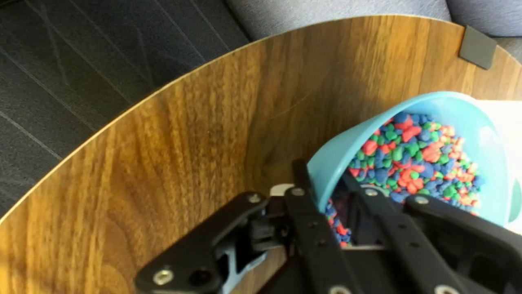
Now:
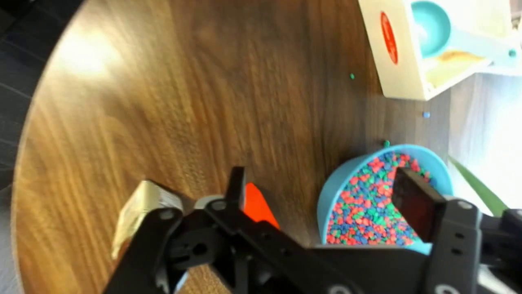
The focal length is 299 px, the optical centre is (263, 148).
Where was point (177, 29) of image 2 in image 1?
[244, 158]
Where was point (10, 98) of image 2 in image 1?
out of view
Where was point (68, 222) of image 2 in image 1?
out of view
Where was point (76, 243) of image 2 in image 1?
out of view
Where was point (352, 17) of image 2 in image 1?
hidden
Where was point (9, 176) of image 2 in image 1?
out of view
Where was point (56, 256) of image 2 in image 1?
out of view
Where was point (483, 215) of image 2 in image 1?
on the gripper
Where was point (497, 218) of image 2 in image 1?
on the gripper
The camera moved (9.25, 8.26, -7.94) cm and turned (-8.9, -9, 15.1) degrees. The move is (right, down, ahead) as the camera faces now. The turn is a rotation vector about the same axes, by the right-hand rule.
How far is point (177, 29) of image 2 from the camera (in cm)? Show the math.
Match in image 1: (244, 158)
Lens distortion: small
Without the rotation = (244, 158) rotated by (8.9, 9, -15.1) degrees = (288, 110)
Parallax in x = 288 - 177 = 111 px
Pixels from centre = 288 - 263 = 25 px
Depth = (focal length * move right - pixels from centre * move ahead) / parallax = (299 * 9.25 - 25 * (-7.94)) / 111 = (2765.75 - (-198.5)) / 111 = 2964.25 / 111 = 26.7 cm
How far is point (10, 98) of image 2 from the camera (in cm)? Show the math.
Match in image 1: out of view, so can't triangulate
Depth by eye: about 104.5 cm
